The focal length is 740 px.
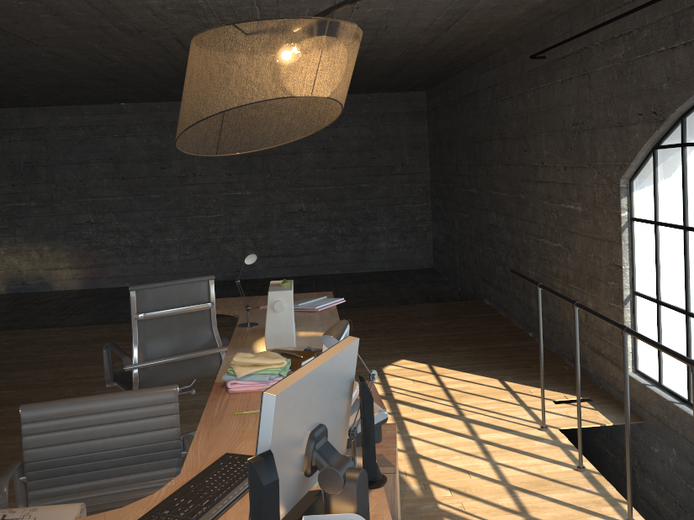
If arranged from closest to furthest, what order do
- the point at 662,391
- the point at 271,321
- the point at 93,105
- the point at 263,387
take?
the point at 263,387 → the point at 271,321 → the point at 662,391 → the point at 93,105

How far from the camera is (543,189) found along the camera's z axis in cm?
576

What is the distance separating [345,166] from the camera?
1070 cm

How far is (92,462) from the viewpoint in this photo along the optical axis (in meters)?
2.47

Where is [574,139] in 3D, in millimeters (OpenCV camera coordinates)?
(1567, -831, 5024)

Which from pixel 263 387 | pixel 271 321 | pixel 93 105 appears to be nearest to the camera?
pixel 263 387

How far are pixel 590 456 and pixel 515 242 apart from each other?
82.2 inches

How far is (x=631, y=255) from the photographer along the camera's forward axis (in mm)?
4430

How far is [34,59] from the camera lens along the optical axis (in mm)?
5973

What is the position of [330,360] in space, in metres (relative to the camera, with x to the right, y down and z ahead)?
(-0.04, 0.23, 1.75)

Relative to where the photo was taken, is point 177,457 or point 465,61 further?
point 465,61

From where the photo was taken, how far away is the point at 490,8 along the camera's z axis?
4706 mm

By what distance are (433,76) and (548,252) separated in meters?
3.66

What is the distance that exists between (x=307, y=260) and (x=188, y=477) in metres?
8.78

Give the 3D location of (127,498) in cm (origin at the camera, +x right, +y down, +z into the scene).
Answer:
(-71, 77, 251)

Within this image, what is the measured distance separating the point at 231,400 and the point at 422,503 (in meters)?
1.23

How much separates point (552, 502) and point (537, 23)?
3470mm

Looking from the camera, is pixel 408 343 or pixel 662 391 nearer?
pixel 662 391

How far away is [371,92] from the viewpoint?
1046cm

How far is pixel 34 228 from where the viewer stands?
1053cm

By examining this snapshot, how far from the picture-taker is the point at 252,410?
2601 millimetres

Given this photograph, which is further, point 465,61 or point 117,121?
point 117,121

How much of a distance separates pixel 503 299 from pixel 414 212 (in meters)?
3.85
